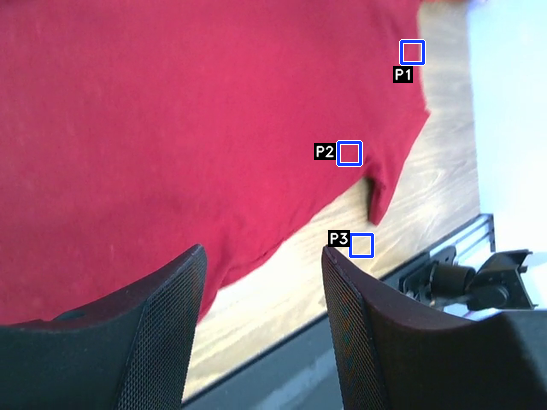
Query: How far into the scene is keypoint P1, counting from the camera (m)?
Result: 0.516 m
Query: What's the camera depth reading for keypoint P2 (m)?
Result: 0.416 m
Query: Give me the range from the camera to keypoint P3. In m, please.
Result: 0.443 m
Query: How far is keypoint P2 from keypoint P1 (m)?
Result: 0.234 m
